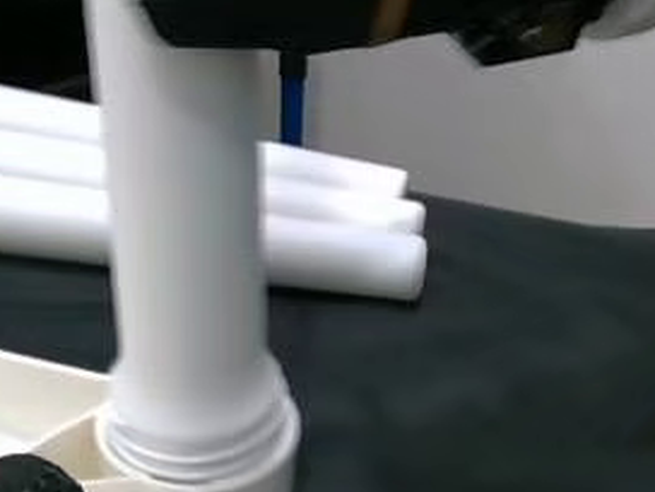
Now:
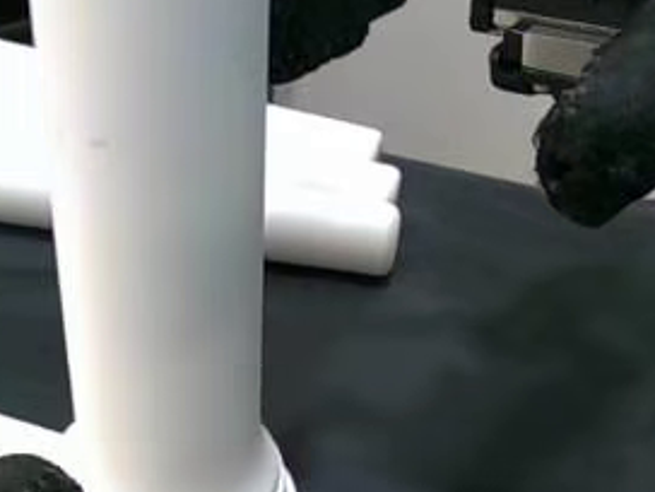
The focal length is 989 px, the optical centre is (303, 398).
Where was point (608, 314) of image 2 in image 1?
[618, 330]
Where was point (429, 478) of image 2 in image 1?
[458, 477]
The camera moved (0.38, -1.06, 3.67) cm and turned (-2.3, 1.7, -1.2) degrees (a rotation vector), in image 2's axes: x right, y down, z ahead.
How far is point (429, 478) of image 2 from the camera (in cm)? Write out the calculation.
Match in image 1: (458, 477)
Lens distortion: small
Corrected for the turn = (458, 477) rotated by (2.3, -1.7, 1.2) degrees = (426, 440)
Shift in y = 440 - 478 = -38 px
Pixels from centre = 440 - 398 = 42 px
Depth = (focal length × move down - pixels from centre × move ahead) / shift = (989 × (-1.06) - 42 × 3.67) / (-38) = (-1048.34 - 154.14) / (-38) = -1202.48 / (-38) = 31.6 cm
